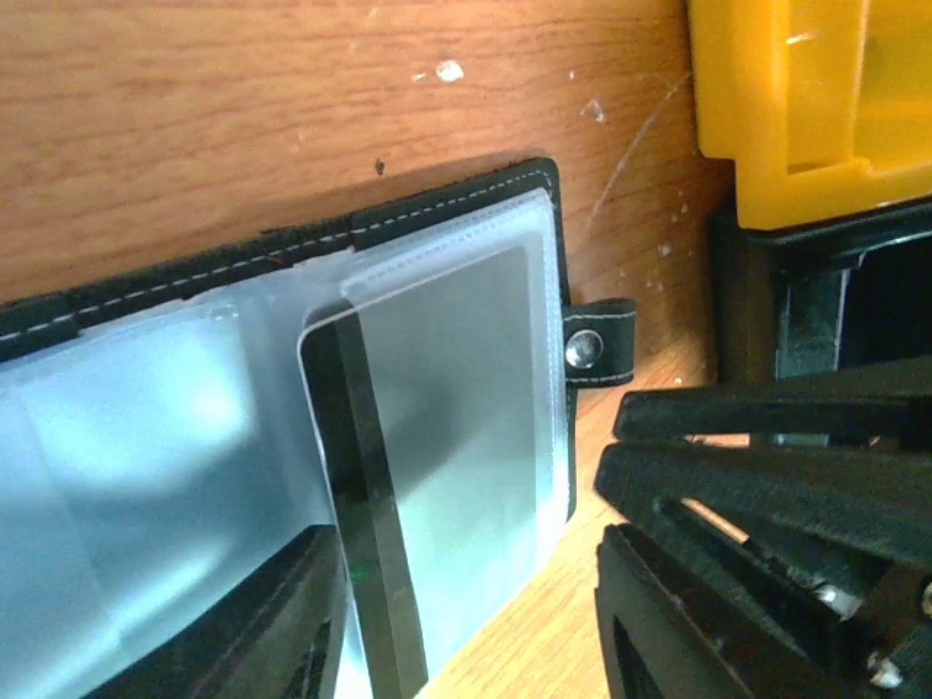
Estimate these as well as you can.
The gripper needs to line up with the grey card at 437,423; what side-to-side move does that take? Measure in centimetres.

Close to 0.6 centimeters to the left.

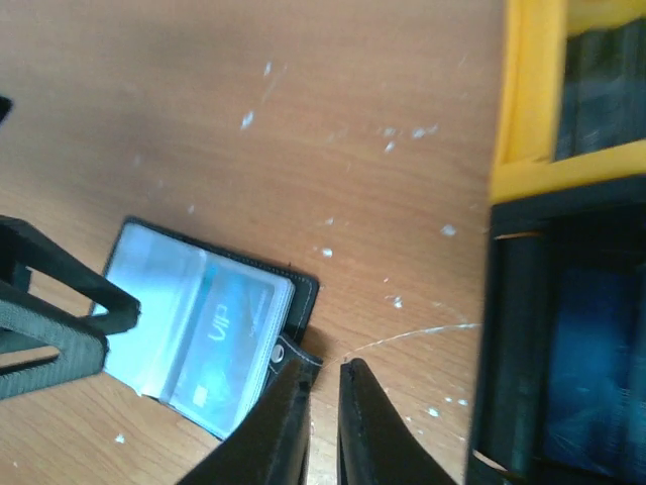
The gripper needs to line up with the tray at 520,101; what side-to-side move does that take? Measure in centimetres.

Close to 8.4 centimeters to the right.

